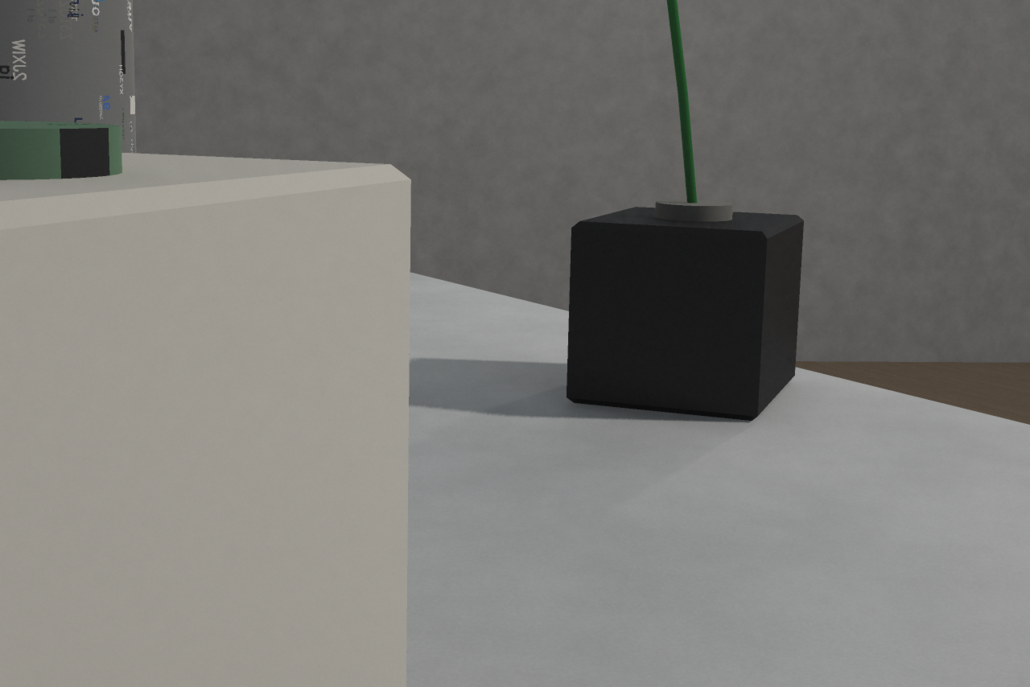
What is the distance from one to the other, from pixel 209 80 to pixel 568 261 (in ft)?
3.722

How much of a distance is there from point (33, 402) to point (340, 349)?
5.6cm

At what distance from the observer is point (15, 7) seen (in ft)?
1.527

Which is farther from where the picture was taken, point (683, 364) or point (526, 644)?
point (683, 364)

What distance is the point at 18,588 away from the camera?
11.8cm

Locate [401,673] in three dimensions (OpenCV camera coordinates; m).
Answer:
(-0.016, 0.046, 0.196)

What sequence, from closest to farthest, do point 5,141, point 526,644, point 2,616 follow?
1. point 2,616
2. point 5,141
3. point 526,644

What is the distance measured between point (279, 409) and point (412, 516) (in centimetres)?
17.8

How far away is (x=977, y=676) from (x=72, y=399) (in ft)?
0.592

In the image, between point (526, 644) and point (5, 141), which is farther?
point (526, 644)

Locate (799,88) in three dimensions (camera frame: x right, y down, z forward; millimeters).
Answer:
(822, -736, 4085)

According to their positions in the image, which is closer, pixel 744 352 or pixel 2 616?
pixel 2 616

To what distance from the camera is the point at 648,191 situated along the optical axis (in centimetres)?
410.0

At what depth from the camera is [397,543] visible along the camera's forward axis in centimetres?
19.1

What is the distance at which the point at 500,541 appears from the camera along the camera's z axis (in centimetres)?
31.5

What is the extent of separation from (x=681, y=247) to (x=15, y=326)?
0.334 meters

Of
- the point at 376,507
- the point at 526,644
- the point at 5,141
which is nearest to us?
the point at 5,141

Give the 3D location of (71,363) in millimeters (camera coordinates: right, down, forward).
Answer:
(-38, 2, 122)

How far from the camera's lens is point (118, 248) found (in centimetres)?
12.7

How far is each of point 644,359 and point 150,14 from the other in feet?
12.186

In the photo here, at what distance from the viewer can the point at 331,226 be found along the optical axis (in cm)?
16.5

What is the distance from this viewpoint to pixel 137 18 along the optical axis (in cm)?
388.9

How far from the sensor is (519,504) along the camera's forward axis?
343 mm
